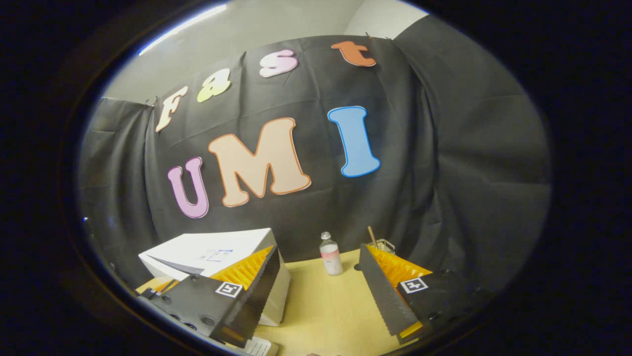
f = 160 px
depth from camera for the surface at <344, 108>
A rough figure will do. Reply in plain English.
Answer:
The depth of the surface at <344, 108> is 56cm.
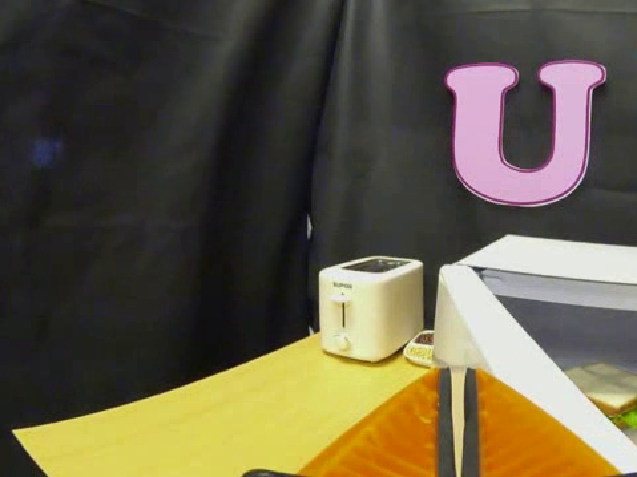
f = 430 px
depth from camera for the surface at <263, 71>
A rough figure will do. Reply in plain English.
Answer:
The depth of the surface at <263, 71> is 81cm.
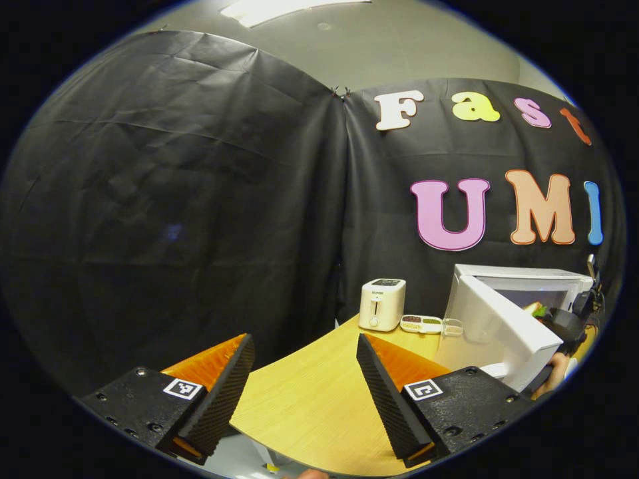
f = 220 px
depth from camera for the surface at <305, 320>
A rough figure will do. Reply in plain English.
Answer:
The depth of the surface at <305, 320> is 74cm.
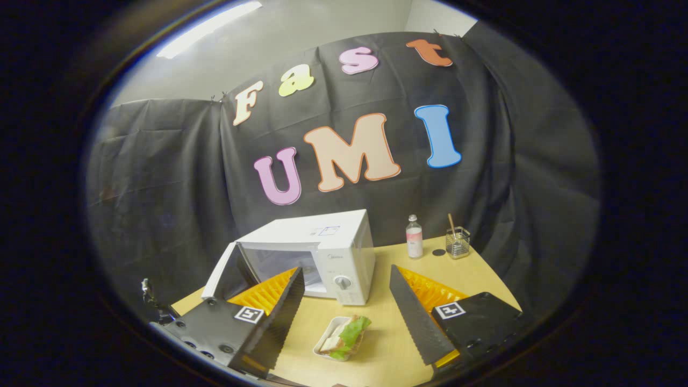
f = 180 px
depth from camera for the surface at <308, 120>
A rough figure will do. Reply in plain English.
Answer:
The depth of the surface at <308, 120> is 72cm.
